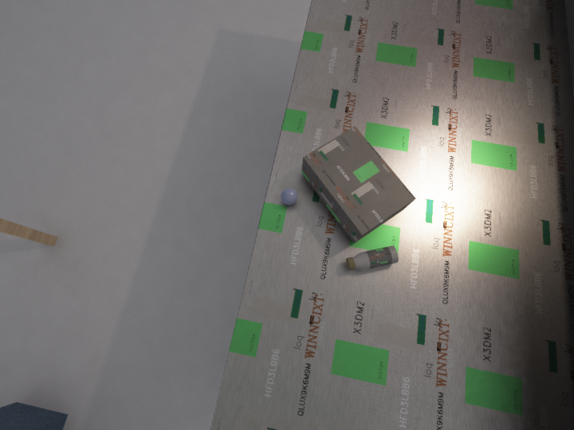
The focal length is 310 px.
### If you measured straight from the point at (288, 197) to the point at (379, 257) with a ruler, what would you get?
25.9 centimeters.

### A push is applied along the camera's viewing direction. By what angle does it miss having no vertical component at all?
73 degrees.

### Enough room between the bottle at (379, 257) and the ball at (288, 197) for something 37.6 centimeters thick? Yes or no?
No.

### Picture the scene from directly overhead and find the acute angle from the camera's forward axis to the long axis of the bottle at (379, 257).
78 degrees.

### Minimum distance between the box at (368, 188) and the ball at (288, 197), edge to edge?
4.9 centimeters.

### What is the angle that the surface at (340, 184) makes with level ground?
0 degrees.

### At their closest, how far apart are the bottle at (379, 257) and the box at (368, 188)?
2.8 centimeters.

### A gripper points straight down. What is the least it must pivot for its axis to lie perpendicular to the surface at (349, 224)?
89 degrees.

